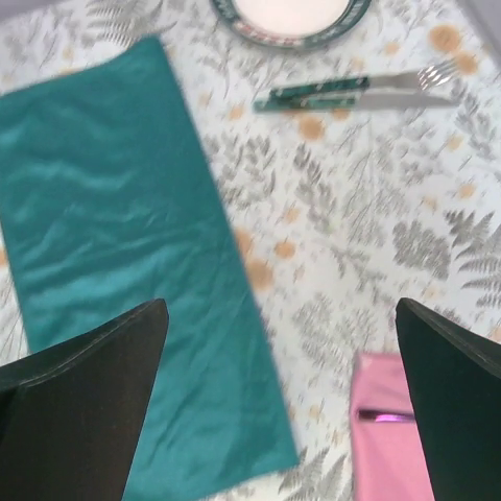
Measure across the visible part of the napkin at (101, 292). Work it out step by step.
Actual span ≈ 23.1 cm
Opposite edges: (22, 319), (235, 247)
Apparent span = √((235 - 22)² + (319 - 247)²) = 225 px
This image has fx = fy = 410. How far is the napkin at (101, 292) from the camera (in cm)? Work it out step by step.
Distance = focal length · actual span / apparent span = 410 · 23.1 / 225 = 42.1 cm
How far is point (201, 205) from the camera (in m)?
0.444
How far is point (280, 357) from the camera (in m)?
0.411
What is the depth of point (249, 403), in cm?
39.8
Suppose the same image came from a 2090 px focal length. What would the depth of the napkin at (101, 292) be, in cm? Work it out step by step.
Distance = focal length · actual span / apparent span = 2090 · 23.1 / 225 = 214.6 cm
